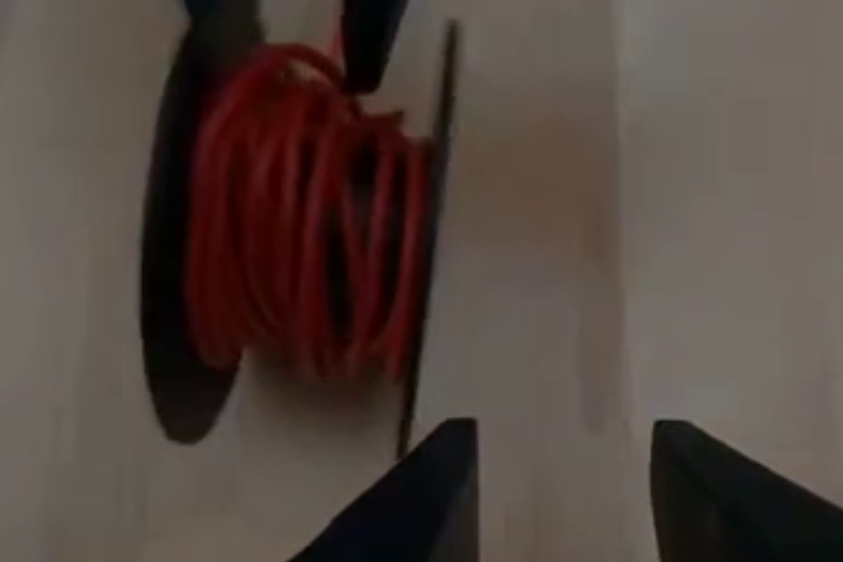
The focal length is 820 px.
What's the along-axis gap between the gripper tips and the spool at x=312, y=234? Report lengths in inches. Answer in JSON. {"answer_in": 0.5}
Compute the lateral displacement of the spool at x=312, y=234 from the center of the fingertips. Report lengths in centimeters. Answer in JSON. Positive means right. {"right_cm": -3.5}
